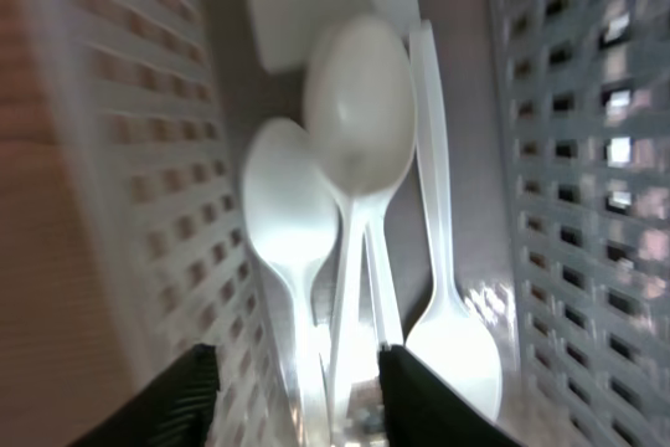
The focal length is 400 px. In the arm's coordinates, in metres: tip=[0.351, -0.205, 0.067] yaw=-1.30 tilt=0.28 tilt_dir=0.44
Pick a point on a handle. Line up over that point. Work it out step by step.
Handle: pixel (382, 286)
Spot straight below the gripper: (300, 272)
Error right in the image ≈ 0.034 m
Error up in the image ≈ -0.005 m
Image right, in the arm's axes = (cos(yaw), sin(yaw)) = (cos(-1.30), sin(-1.30)) = (0.267, -0.964)
Image up, in the arm's axes = (-sin(yaw), cos(yaw)) = (0.964, 0.267)
Move = error right × image right + error up × image up = 0.034 × (0.267, -0.964) + (-0.005) × (0.964, 0.267) = (0.004, -0.034) m
New position = tip + move = (0.351, -0.205) + (0.004, -0.034) = (0.355, -0.239) m
Distance to move = √(0.004² + (-0.034)²) = 0.034 m
Lined up to begin with (within 0.02 m)? 0.034 ≥ 0.02, so no
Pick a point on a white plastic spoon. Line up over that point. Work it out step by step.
White plastic spoon: pixel (360, 119)
Spot straight below the gripper: (300, 272)
Error right in the image ≈ 0.020 m
Error up in the image ≈ 0.062 m
Image right, in the arm's axes = (cos(yaw), sin(yaw)) = (cos(-1.30), sin(-1.30)) = (0.267, -0.964)
Image up, in the arm's axes = (-sin(yaw), cos(yaw)) = (0.964, 0.267)
Move = error right × image right + error up × image up = 0.020 × (0.267, -0.964) + 0.062 × (0.964, 0.267) = (0.065, -0.003) m
New position = tip + move = (0.351, -0.205) + (0.065, -0.003) = (0.416, -0.208) m
Distance to move = √(0.065² + (-0.003)²) = 0.065 m
Lined up to begin with (within 0.02 m)? 0.065 ≥ 0.02, so no
